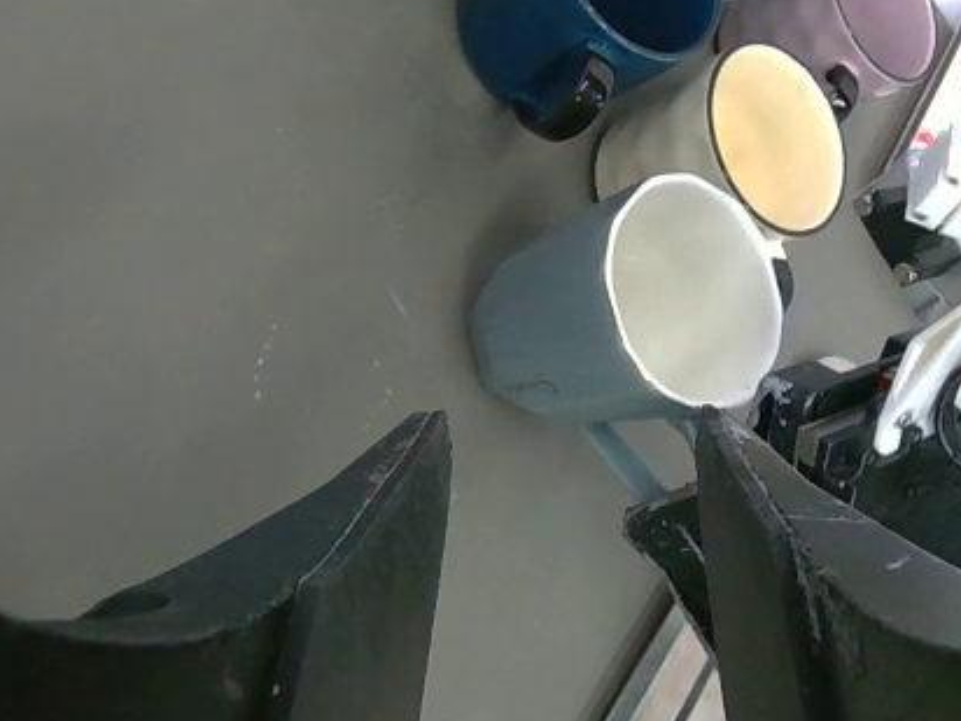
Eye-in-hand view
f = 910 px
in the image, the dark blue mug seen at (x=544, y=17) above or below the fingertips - above
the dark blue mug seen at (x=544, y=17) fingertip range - 26 cm
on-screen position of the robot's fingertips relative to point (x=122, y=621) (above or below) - above
